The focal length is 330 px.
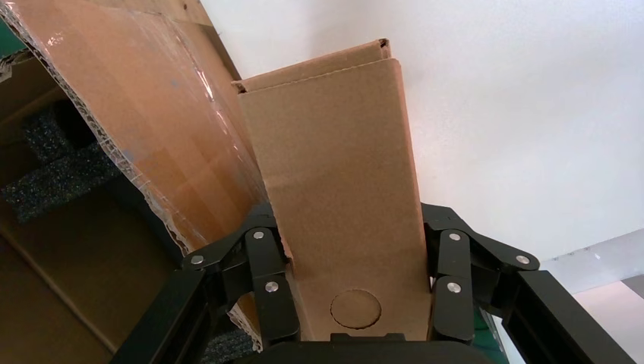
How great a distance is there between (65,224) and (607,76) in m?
0.624

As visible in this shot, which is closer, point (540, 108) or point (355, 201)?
point (355, 201)

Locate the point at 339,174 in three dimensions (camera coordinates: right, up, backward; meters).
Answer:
(0.006, 0.004, -0.115)

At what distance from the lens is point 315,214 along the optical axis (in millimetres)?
121

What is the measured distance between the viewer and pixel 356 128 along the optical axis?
0.109m

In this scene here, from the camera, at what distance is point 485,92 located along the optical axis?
0.331 metres

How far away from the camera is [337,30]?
310mm

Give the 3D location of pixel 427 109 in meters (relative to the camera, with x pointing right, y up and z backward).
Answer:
(0.108, 0.079, -0.340)

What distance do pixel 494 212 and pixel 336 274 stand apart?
0.336 m

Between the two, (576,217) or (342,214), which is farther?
(576,217)

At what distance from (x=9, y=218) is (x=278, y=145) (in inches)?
16.36

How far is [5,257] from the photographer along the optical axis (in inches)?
13.88

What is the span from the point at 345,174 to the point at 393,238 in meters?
0.030

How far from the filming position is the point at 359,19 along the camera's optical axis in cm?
30.5

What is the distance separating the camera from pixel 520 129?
1.138ft

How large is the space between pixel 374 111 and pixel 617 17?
1.108 ft

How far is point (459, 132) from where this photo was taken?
351mm

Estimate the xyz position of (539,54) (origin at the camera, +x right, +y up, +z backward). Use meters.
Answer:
(0.207, 0.125, -0.312)

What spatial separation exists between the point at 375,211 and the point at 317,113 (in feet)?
0.131

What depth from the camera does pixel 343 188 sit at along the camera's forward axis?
11.6 centimetres

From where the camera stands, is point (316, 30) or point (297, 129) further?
point (316, 30)
